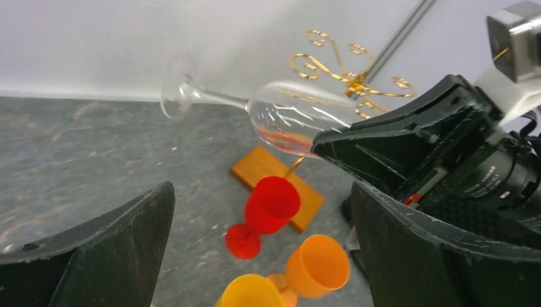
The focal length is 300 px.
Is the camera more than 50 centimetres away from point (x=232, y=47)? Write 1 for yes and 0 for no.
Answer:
1
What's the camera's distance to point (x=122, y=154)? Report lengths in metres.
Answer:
About 0.595 metres.
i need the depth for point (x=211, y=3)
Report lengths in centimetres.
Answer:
About 62.0 centimetres.
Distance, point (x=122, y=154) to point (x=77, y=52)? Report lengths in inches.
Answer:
About 9.0 inches.
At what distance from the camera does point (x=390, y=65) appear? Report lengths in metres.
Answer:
About 0.958 metres.
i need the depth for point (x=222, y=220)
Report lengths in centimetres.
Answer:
About 59.8 centimetres.
